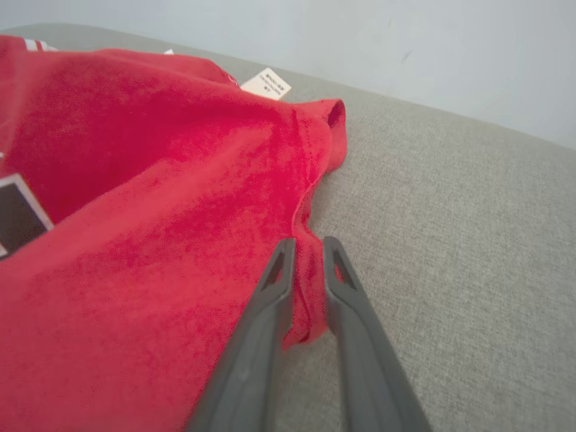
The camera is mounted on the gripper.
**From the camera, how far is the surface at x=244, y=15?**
The surface at x=244, y=15 has a depth from the camera of 19.2 in.

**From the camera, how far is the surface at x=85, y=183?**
The surface at x=85, y=183 has a depth from the camera of 6.2 in.

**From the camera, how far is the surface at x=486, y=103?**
The surface at x=486, y=103 has a depth from the camera of 15.3 in.

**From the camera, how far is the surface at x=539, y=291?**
The surface at x=539, y=291 has a depth from the camera of 5.0 in.

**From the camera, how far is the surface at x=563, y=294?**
The surface at x=563, y=294 has a depth from the camera of 4.9 in.

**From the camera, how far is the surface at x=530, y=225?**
The surface at x=530, y=225 has a depth from the camera of 6.2 in.

